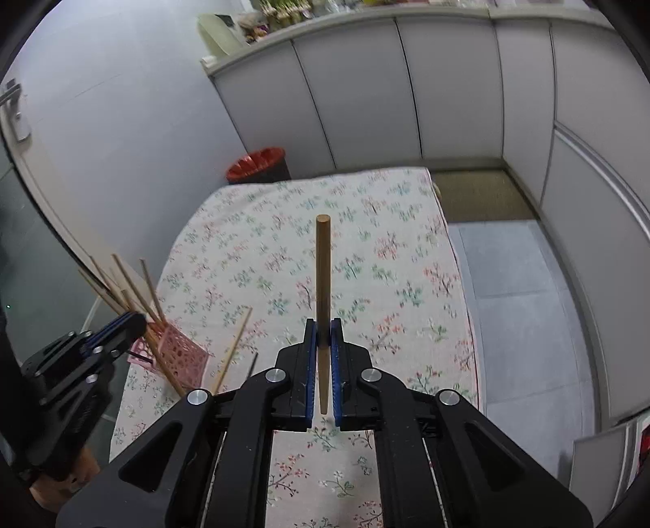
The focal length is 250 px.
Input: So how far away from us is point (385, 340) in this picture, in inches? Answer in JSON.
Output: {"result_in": 11.7}
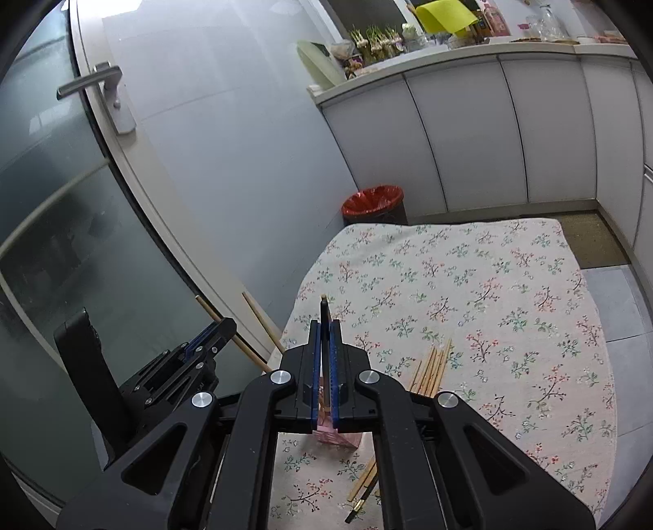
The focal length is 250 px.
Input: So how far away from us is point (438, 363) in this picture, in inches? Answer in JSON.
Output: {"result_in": 13.0}
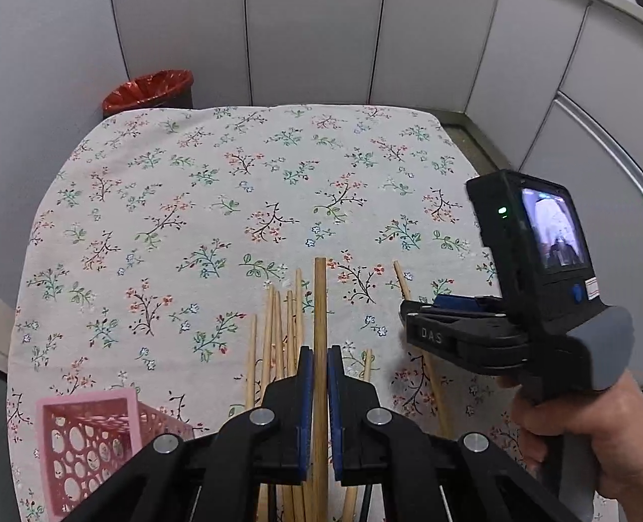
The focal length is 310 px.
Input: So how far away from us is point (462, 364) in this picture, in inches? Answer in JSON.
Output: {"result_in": 5.5}
